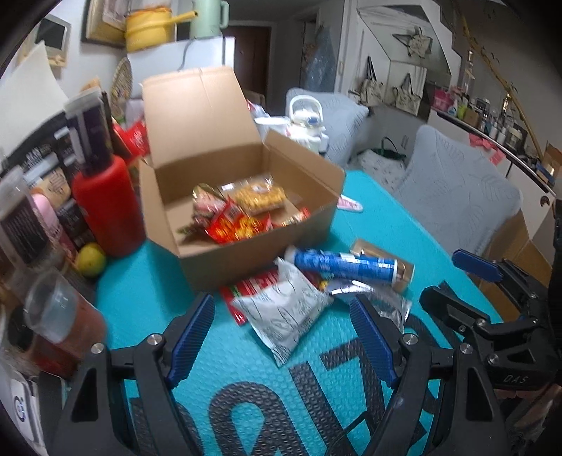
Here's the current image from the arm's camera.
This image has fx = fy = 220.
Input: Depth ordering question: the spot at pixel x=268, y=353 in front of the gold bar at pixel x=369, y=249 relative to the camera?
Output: yes
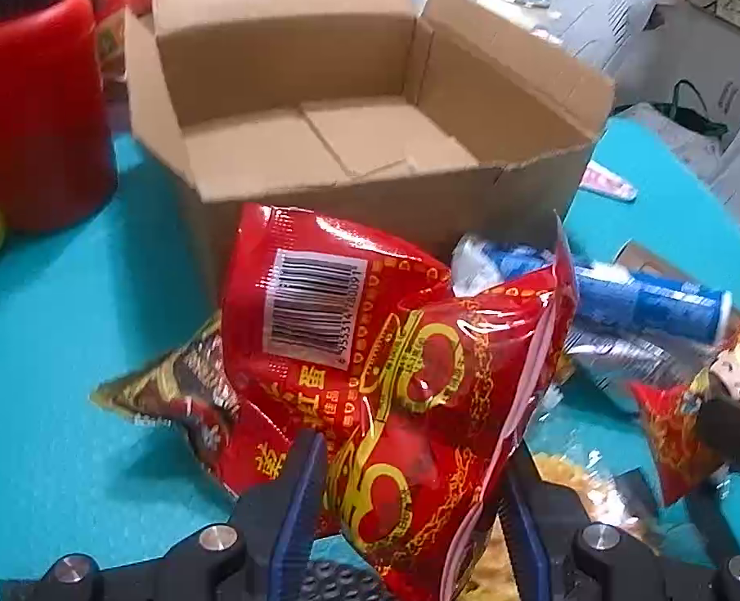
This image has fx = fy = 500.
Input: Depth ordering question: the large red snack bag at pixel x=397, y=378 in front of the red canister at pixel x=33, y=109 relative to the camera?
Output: yes
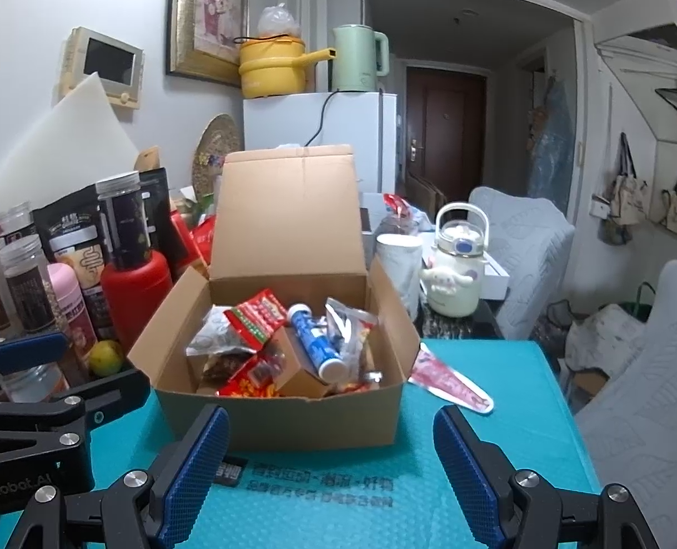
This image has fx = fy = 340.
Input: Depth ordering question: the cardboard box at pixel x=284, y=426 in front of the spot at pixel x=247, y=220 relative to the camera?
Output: yes
